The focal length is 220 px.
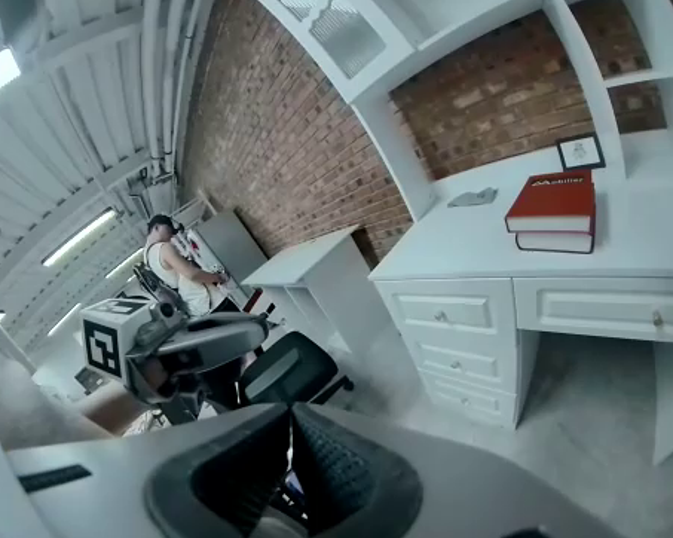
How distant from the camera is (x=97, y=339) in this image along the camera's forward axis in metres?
0.130

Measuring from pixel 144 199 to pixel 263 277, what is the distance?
301.4cm

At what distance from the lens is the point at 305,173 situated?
1.532 metres

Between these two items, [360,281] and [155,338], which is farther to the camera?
[360,281]

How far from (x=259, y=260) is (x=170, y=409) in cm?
257.7

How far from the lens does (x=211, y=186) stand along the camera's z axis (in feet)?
8.383

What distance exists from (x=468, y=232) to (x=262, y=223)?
83.54 inches

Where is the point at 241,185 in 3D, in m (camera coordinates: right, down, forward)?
(-0.940, -0.880, 2.111)

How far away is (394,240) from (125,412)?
1.445 metres

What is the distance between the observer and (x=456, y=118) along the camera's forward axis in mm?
815

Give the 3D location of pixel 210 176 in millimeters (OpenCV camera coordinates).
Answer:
(-1496, -1182, 2404)

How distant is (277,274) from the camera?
1538 mm

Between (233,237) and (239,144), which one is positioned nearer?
(239,144)

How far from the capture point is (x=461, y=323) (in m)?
0.577

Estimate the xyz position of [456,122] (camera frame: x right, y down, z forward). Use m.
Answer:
(0.511, -0.604, 0.828)

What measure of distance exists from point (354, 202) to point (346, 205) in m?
0.071

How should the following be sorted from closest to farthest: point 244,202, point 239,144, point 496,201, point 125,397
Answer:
point 125,397 < point 496,201 < point 239,144 < point 244,202

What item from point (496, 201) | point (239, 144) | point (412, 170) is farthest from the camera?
point (239, 144)

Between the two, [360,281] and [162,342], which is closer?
[162,342]

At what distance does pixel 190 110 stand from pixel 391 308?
103.55 inches

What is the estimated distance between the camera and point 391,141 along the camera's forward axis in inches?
33.49

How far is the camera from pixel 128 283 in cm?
341.4

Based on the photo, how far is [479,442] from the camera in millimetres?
694
